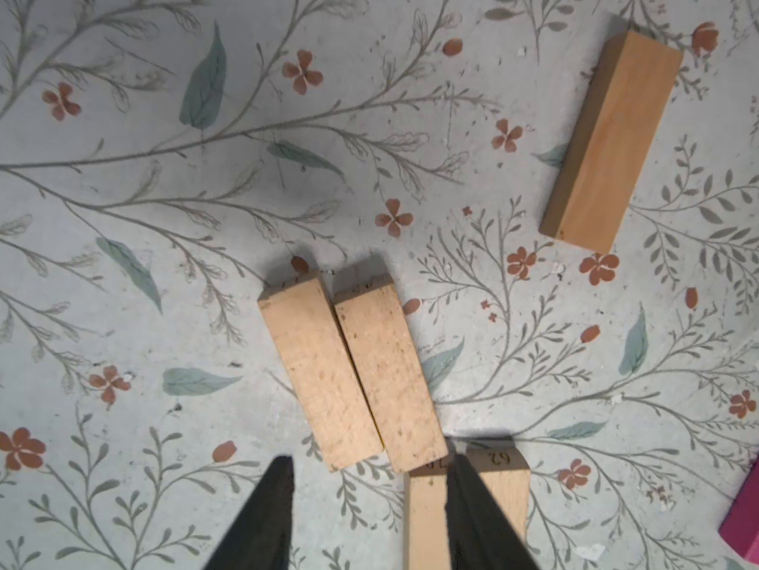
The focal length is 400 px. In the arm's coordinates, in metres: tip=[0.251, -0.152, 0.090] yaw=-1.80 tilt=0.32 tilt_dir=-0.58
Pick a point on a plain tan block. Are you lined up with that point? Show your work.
Plain tan block: pixel (301, 323)
Spot straight below the gripper: (349, 360)
Gap right in the image ≈ -0.018 m
Gap up in the image ≈ 0.014 m
Image right, in the arm's axes = (cos(yaw), sin(yaw)) = (cos(-1.80), sin(-1.80)) = (-0.227, -0.974)
Image up, in the arm's axes = (-sin(yaw), cos(yaw)) = (0.974, -0.227)
Move = gap right * image right + gap up * image up = -0.018 * (-0.227, -0.974) + 0.014 * (0.974, -0.227) = (0.018, 0.014) m
Goal = tip + move = (0.251, -0.152) + (0.018, 0.014) = (0.269, -0.138) m
Length of the move = sqrt(0.018^2 + 0.014^2) = 0.023 m
Lined up (within 0.02 m)? 0.023 >= 0.02, so no
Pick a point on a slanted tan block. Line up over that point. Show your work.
Slanted tan block: pixel (630, 87)
Spot straight below the gripper: (349, 360)
Gap right in the image ≈ 0.105 m
Gap up in the image ≈ 0.095 m
Image right, in the arm's axes = (cos(yaw), sin(yaw)) = (cos(-1.80), sin(-1.80)) = (-0.227, -0.974)
Image up, in the arm's axes = (-sin(yaw), cos(yaw)) = (0.974, -0.227)
Move = gap right * image right + gap up * image up = 0.105 * (-0.227, -0.974) + 0.095 * (0.974, -0.227) = (0.069, -0.124) m
Goal = tip + move = (0.251, -0.152) + (0.069, -0.124) = (0.320, -0.276) m
Length of the move = sqrt(0.069^2 + (-0.124)^2) = 0.142 m
Lined up already (within 0.02 m)? 0.142 >= 0.02, so no
